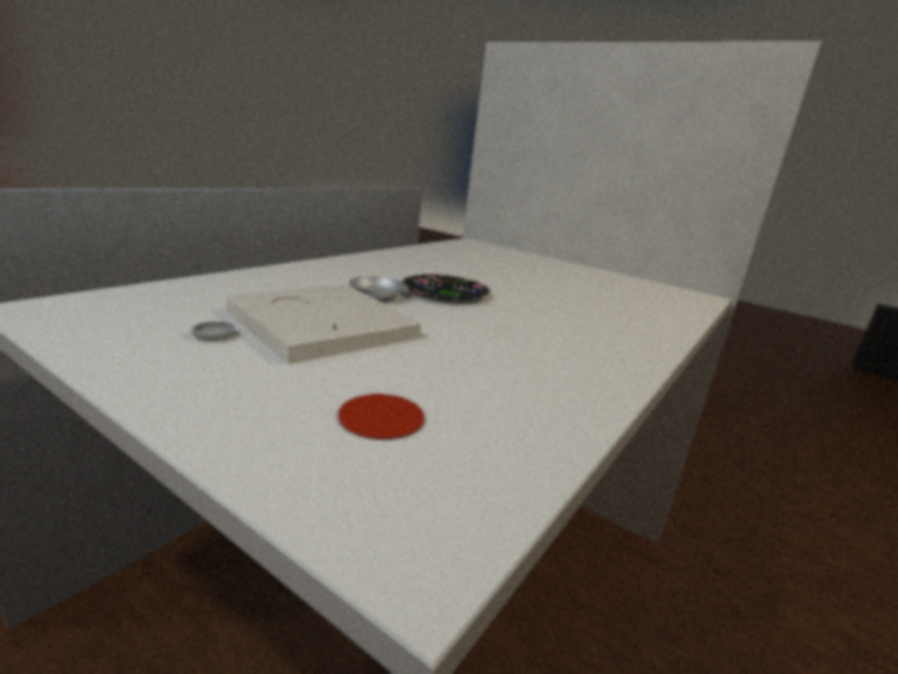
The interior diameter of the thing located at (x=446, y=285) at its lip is 16 cm.
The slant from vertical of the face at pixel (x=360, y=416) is 90 deg.
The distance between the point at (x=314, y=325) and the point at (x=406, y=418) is 22 cm.
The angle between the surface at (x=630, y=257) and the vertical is 0 deg.
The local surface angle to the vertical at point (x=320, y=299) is 90 deg.
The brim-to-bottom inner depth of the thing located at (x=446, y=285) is 1 cm.
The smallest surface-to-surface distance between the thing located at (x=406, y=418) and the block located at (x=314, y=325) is 11 cm.
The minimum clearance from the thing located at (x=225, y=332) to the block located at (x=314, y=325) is 2 cm.
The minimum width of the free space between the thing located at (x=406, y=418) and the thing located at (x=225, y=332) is 22 cm.
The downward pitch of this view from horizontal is 21 deg.
